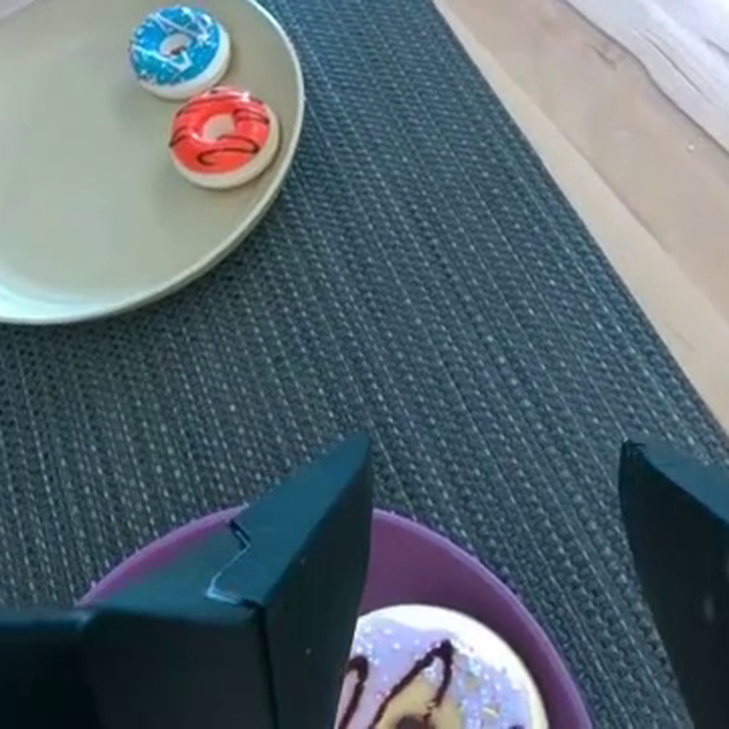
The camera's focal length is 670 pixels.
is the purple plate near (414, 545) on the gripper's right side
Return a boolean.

False

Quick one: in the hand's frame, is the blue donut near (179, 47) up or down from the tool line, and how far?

Up 8.8 centimetres

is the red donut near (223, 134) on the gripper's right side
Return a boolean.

False

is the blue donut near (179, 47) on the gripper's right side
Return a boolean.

False

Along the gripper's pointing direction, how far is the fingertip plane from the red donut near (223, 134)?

21.7 centimetres

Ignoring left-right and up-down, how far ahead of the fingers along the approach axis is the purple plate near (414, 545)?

8.8 centimetres

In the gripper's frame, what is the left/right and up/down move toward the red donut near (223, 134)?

Left 11.1 centimetres, up 4.9 centimetres

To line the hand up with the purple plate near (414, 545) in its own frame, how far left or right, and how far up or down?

Left 2.2 centimetres, down 7.7 centimetres

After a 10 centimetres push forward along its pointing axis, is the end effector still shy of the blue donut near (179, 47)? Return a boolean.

True

